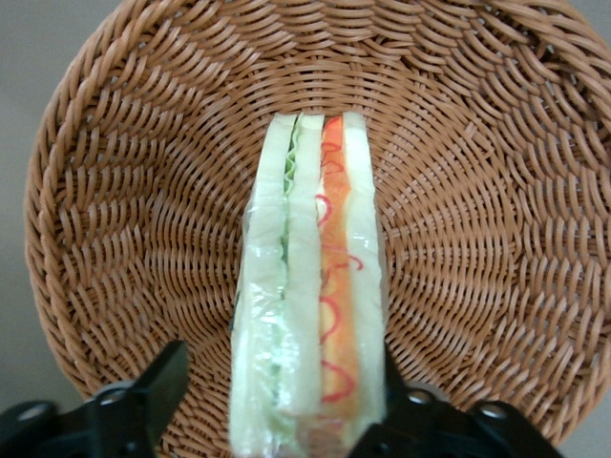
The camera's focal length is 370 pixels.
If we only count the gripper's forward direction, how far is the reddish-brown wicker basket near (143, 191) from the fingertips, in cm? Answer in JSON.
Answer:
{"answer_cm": 5.8}
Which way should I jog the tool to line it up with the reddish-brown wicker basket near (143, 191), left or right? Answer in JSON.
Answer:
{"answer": "left"}
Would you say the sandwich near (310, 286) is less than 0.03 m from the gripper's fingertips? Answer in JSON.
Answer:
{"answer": false}
